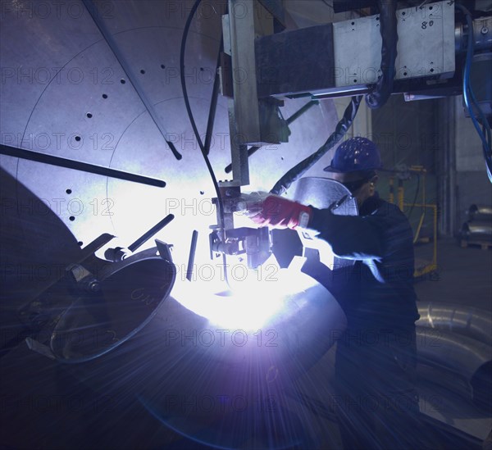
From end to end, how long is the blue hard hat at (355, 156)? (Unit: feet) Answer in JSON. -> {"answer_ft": 0.9}
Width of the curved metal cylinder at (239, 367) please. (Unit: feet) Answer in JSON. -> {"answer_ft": 2.5}
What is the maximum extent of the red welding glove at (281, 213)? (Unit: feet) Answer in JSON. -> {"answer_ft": 0.8}
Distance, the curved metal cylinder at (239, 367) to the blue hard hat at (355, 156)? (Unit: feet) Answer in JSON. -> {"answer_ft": 3.9}
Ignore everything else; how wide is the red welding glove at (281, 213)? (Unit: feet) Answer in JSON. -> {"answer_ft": 0.4}
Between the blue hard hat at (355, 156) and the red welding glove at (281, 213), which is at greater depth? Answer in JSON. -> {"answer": "blue hard hat"}
